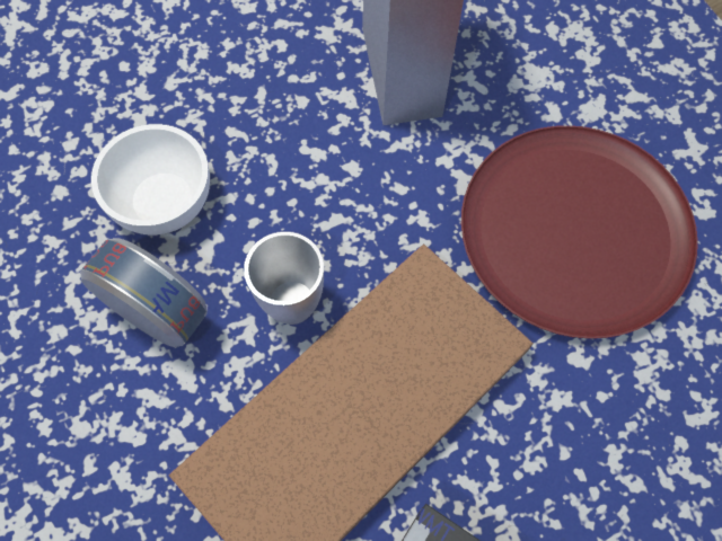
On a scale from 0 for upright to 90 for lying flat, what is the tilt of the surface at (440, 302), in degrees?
around 90 deg
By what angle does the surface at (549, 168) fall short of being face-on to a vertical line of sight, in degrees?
around 0 deg
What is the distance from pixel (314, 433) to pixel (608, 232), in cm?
around 27.3 centimetres
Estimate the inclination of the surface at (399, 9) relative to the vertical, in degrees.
around 0 deg
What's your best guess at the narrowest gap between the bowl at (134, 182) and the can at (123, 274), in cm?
around 1.9 centimetres
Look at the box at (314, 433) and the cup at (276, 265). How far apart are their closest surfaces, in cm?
around 1.7 centimetres
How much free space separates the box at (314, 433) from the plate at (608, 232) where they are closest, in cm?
around 0.8 centimetres
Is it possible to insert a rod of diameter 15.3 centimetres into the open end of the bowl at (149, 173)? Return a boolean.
false
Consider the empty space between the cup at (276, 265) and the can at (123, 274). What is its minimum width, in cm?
around 3.3 centimetres
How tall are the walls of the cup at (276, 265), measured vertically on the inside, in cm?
around 6.5 centimetres
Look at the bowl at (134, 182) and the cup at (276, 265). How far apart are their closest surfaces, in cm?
around 6.8 centimetres
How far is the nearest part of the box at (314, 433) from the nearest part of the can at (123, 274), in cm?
around 5.9 centimetres
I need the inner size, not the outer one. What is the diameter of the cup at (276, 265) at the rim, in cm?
around 4.8 centimetres
